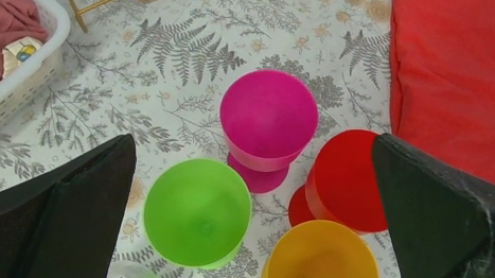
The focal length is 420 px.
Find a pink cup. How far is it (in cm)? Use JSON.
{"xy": [267, 110], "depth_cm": 41.9}
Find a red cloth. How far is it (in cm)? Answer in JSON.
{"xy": [470, 96], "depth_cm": 51.7}
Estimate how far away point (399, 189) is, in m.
0.12
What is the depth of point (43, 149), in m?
0.50
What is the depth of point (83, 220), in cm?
10.5
